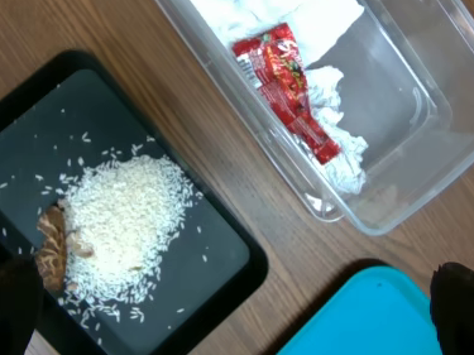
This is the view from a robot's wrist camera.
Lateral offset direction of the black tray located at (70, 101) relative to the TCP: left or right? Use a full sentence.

Relative to my fingers, the black tray located at (70, 101) is on my left.

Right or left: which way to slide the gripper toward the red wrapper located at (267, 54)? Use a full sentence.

Horizontally, the red wrapper located at (267, 54) is offset from the gripper to the right.

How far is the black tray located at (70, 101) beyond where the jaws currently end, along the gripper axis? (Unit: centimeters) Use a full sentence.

For the fingertips to be even with the black tray located at (70, 101), the arm must advance 28.7 cm.

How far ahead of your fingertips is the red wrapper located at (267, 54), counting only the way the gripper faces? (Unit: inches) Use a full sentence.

The forward offset of the red wrapper located at (267, 54) from the gripper's fingertips along the gripper's axis is 11.8 in.

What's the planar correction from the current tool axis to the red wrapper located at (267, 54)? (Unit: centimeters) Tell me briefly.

You'd move 2.5 cm to the right and 2.8 cm down.

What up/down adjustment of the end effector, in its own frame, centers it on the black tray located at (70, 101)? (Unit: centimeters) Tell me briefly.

Move 6.9 cm down.

